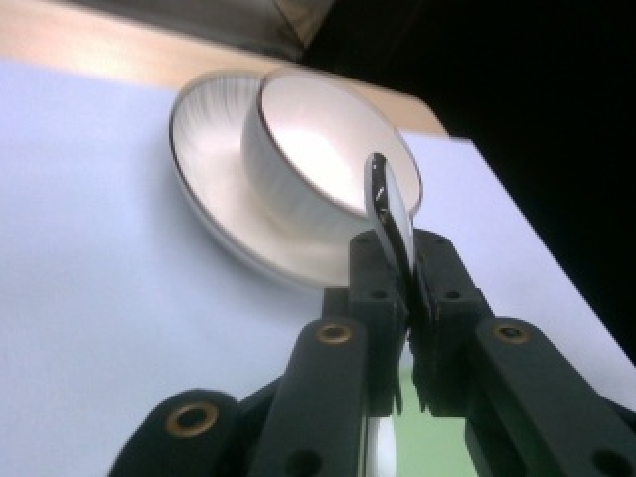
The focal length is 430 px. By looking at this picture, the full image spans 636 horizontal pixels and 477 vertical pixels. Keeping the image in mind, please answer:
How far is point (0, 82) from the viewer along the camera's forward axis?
243 millimetres

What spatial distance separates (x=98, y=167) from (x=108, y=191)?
16 millimetres

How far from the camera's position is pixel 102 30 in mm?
344

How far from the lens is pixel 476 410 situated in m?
0.074

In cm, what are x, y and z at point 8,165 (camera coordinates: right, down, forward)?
(-14.7, -3.5, 22.0)

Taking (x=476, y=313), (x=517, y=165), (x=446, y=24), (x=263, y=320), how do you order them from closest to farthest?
(x=476, y=313) → (x=263, y=320) → (x=517, y=165) → (x=446, y=24)

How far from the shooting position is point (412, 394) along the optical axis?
26.4cm

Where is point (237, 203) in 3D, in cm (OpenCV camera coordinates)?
(-5.1, -2.2, 28.4)

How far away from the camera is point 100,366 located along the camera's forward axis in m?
0.190

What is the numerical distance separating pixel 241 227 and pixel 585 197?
0.900 metres

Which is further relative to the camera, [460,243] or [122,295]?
[460,243]

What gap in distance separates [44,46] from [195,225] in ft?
0.563

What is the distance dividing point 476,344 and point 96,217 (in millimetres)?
211

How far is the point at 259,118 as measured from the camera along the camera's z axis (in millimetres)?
222

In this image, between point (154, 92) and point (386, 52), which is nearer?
point (154, 92)

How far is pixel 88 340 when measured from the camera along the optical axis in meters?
0.193

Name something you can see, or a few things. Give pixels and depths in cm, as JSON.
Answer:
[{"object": "bowl", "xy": [332, 150], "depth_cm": 29.8}]

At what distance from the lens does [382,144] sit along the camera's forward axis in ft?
0.965
